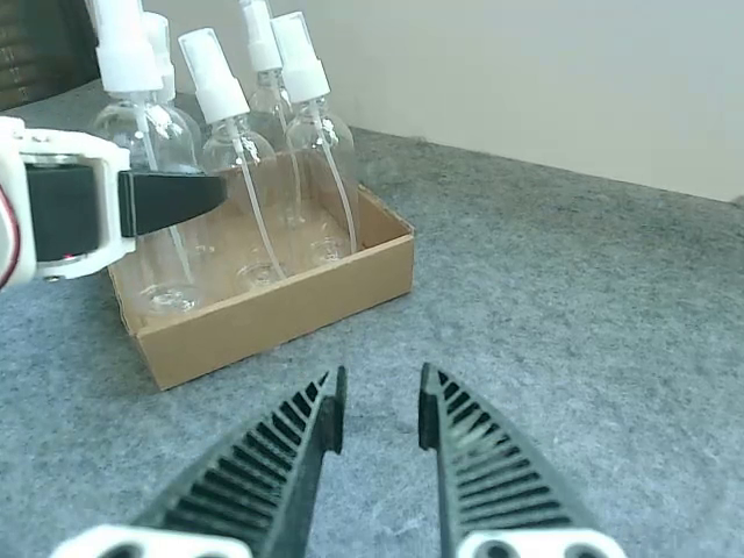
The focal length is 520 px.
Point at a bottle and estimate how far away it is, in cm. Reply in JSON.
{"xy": [319, 138], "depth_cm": 28.8}
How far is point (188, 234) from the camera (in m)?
0.246
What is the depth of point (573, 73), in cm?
40.0
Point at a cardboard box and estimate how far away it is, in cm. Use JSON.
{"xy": [184, 348], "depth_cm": 25.4}
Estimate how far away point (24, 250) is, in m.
0.165
